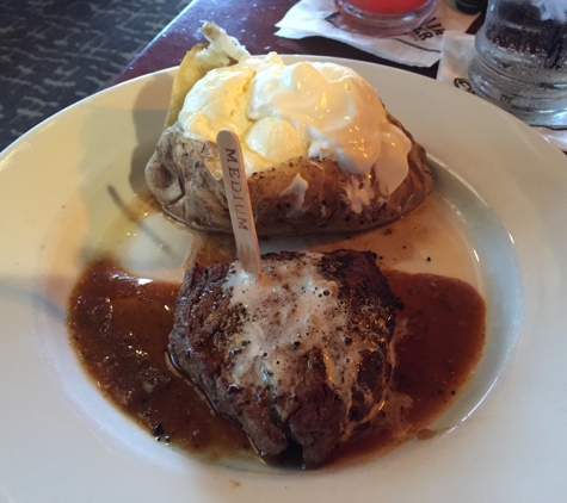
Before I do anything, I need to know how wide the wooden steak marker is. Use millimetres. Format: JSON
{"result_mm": 8}
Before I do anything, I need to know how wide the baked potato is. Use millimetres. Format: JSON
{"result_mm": 82}
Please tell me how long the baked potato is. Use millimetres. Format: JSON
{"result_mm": 125}
